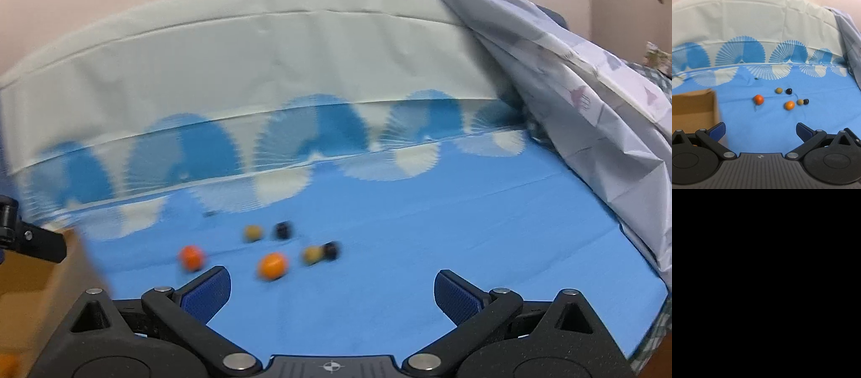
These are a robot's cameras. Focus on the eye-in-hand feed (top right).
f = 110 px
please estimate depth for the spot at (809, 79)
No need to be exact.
~581 millimeters.

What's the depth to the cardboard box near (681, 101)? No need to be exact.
~265 millimeters.

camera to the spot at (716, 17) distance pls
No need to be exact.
~366 millimeters.

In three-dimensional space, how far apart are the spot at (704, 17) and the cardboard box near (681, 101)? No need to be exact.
~388 millimeters.

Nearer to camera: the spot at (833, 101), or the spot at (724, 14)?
The spot at (724, 14).

